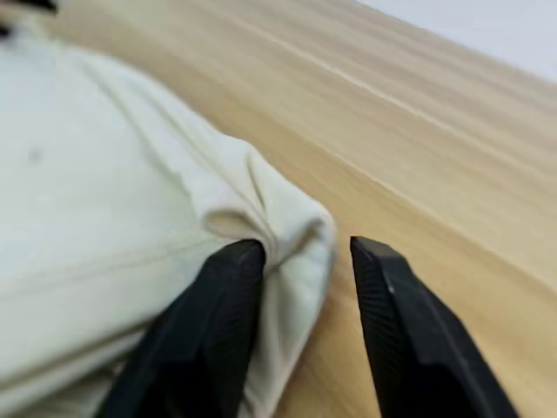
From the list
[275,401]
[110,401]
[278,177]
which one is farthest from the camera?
[278,177]

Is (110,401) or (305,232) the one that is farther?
(305,232)

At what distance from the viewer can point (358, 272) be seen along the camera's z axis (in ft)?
0.26

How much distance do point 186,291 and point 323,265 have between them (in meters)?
0.05

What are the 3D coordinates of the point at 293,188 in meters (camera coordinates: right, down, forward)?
(0.004, -0.014, 0.104)

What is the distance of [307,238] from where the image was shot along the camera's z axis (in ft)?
0.32

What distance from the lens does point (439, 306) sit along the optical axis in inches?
2.43

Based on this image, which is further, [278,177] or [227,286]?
[278,177]

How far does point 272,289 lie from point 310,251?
1.9 centimetres

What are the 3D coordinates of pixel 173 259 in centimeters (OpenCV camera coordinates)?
(-3.9, 1.2, 9.4)

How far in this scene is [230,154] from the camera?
118 mm

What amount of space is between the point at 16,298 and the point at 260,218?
0.276 ft

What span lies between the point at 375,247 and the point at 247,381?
5.4cm

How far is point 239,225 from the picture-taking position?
0.10m

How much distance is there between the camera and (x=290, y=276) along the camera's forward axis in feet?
0.30

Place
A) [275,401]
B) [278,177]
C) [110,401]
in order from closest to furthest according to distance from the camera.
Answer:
1. [110,401]
2. [275,401]
3. [278,177]

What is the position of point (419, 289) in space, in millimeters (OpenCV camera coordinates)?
(33, 16, 64)

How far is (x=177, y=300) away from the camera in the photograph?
0.208 feet

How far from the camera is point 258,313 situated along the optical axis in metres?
0.08

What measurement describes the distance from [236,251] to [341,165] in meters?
0.09

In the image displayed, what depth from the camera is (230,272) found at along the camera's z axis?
0.229ft
